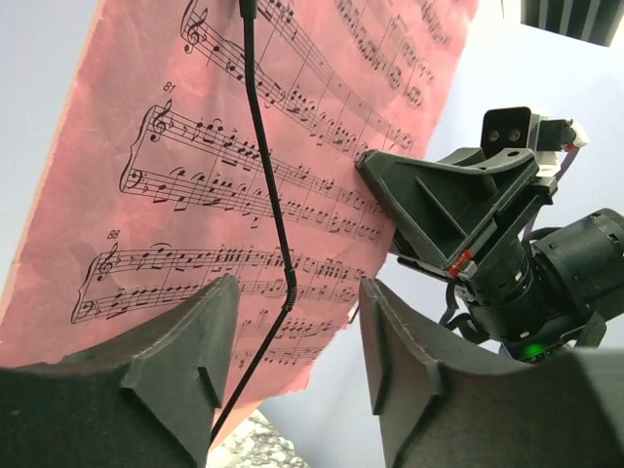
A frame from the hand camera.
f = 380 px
Query: How far does the camera sit from the spot at 184,243? [cm]
Result: 15.0
Query: Looking at this photo, would you say the spot at 550,162 is nearer to the camera than the spot at 385,298?
Result: No.
Query: How much more depth does the spot at 519,151 have than the spot at 190,47? [cm]
Result: 12.8
Query: Calculate the distance from the spot at 184,243 to the spot at 428,207. [cm]
Result: 14.5
Query: Does the spot at 428,207 or the spot at 190,234 sit farther from the camera?
Result: spot at 428,207
